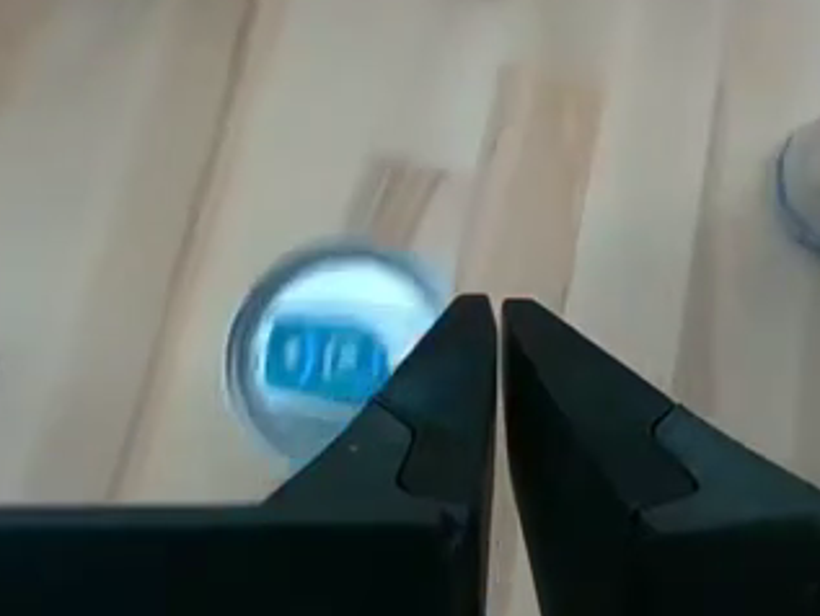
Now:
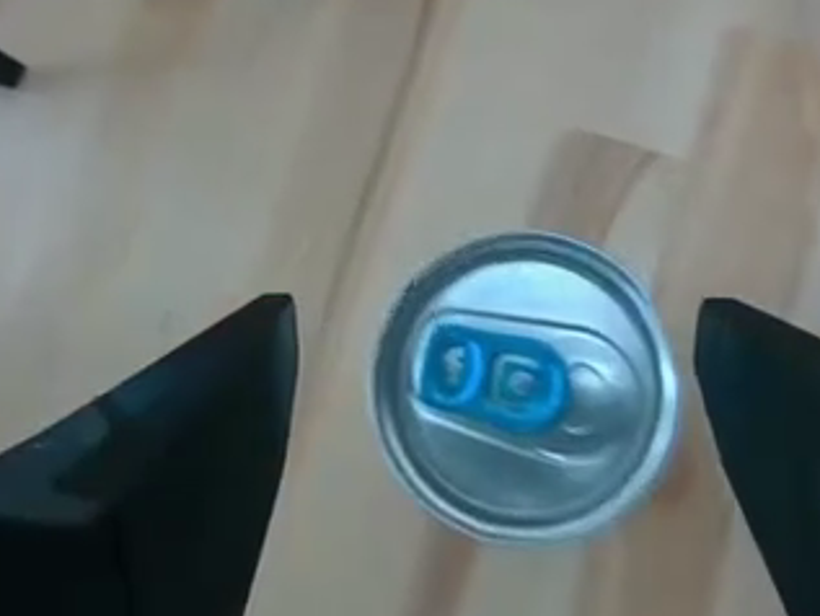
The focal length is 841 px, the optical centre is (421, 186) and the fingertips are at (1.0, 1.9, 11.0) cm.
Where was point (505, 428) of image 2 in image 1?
[337, 399]
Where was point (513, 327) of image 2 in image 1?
[337, 319]
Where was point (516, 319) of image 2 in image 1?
[339, 313]
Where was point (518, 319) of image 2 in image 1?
[341, 313]
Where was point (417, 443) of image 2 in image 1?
[265, 418]
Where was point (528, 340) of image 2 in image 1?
[350, 329]
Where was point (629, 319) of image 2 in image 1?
[429, 304]
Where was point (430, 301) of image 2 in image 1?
[269, 302]
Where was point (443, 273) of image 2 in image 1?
[279, 278]
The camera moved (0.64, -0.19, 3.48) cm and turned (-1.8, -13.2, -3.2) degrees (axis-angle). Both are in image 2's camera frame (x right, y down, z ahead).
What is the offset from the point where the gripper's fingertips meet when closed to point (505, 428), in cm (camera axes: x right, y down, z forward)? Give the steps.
Match in image 1: (337, 399)
Lens distortion: small
Without the rotation = (337, 399) rotated by (1.8, 13.2, 3.2) degrees = (520, 372)
Shift in y = 372 - 428 = -56 px
Pixels from centre = 372 - 186 = 186 px
Depth = (focal length × move down - pixels from centre × move ahead) / shift = (841 × (-0.19) - 186 × 3.48) / (-56) = (-159.79 - 647.28) / (-56) = -807.07 / (-56) = 14.4 cm
Right of the camera = (x - centre x) × depth / focal length = (505 - 421) × 14.4 / 841 = 1.4 cm
Down from the camera = (y - centre y) × depth / focal length = (428 - 186) × 14.4 / 841 = 4.1 cm
From the fingertips = (right, down, depth) - fingertips = (1.4, 4.1, 14.4) - (1.0, 1.9, 11.0) = (0.4, 2.2, 3.4) cm
Is that point where the fingertips would close? no
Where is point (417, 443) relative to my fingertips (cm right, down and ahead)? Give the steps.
Match in image 1: (265, 418)
Lens distortion: small
Without the rotation = (265, 418) rotated by (1.8, 13.2, 3.2) degrees = (449, 383)
Shift in y = 383 - 443 = -60 px
Pixels from centre = 383 - 186 = 197 px
Depth = (focal length × move down - pixels from centre × move ahead) / shift = (841 × (-0.19) - 197 × 3.48) / (-60) = (-159.79 - 685.56) / (-60) = -845.35 / (-60) = 14.1 cm
Right of the camera = (x - centre x) × depth / focal length = (417 - 421) × 14.1 / 841 = -0.1 cm
Down from the camera = (y - centre y) × depth / focal length = (443 - 186) × 14.1 / 841 = 4.3 cm
From the fingertips = (right, down, depth) - fingertips = (-0.1, 4.3, 14.1) - (1.0, 1.9, 11.0) = (-1.1, 2.4, 3.1) cm
Is that point where the fingertips would close? no
